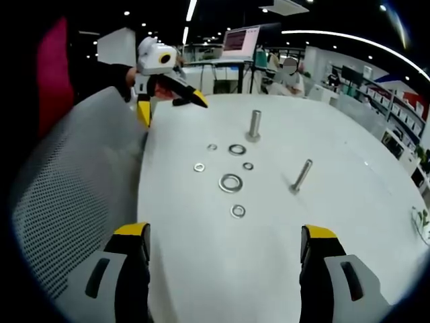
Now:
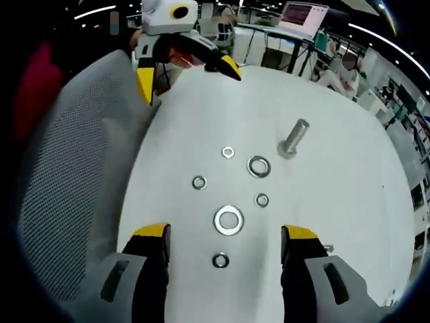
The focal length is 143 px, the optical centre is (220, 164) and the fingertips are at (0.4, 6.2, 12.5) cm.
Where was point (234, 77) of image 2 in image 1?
[202, 105]
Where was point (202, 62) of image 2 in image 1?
[179, 96]
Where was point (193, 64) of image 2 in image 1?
[172, 97]
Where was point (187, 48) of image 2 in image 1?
[169, 86]
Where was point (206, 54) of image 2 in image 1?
[182, 90]
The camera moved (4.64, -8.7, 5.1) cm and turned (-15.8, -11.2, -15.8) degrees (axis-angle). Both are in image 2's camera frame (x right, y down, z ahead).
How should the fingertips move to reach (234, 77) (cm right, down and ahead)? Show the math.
Same point in image 1: (202, 105)
Lens distortion: too large to triangulate
Estimated depth ≈ 18.8 cm
Right of the camera ≈ 2.1 cm
Down from the camera ≈ -13.3 cm
From the fingertips = (right, down, depth) - fingertips = (2.1, -13.3, 18.8) - (0.4, 6.2, 12.5) = (1.7, -19.5, 6.3) cm
Between the fingers? no
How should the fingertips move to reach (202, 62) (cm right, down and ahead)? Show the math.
Same point in image 1: (179, 96)
Lens distortion: too large to triangulate
Estimated depth ≈ 18.6 cm
Right of the camera ≈ -2.8 cm
Down from the camera ≈ -16.5 cm
From the fingertips = (right, down, depth) - fingertips = (-2.8, -16.5, 18.6) - (0.4, 6.2, 12.5) = (-3.2, -22.7, 6.1) cm
Between the fingers? no
